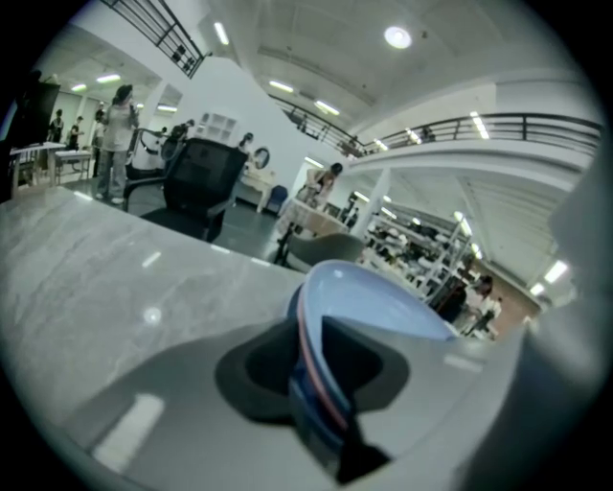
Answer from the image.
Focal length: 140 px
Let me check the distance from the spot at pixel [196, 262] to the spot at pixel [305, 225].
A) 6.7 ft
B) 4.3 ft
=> B)
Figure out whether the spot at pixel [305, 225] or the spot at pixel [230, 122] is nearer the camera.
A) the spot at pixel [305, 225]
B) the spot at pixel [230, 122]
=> A)
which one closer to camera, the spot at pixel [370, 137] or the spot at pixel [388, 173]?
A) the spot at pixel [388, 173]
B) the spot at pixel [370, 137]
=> A)
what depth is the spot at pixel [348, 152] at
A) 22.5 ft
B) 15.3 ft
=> B)
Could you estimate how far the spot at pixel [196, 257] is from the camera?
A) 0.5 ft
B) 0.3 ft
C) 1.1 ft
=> A)
